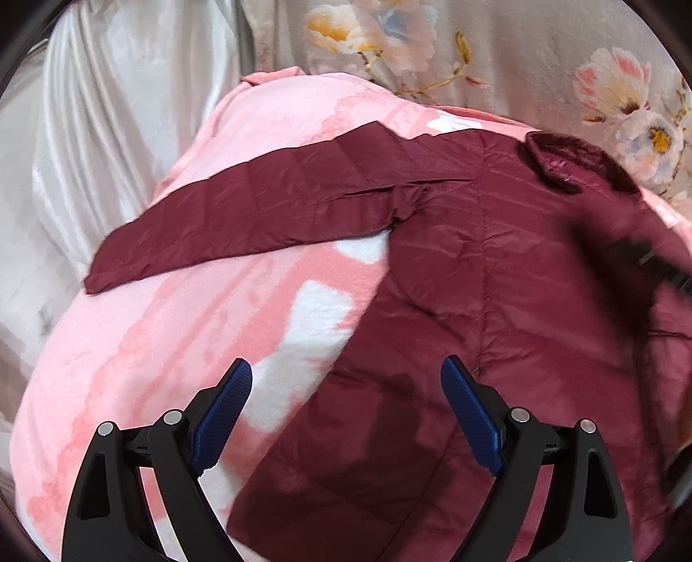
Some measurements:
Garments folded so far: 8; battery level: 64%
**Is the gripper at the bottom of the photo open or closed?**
It is open.

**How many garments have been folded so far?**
8 garments have been folded so far.

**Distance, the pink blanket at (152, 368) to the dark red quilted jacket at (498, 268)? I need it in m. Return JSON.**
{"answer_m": 0.281}

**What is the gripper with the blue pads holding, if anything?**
The gripper with the blue pads isn't holding anything.

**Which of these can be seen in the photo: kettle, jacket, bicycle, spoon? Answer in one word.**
Jacket

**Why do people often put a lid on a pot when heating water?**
A lid keeps the heat in, so the water boils sooner.

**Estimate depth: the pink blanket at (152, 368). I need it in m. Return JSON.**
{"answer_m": 0.163}

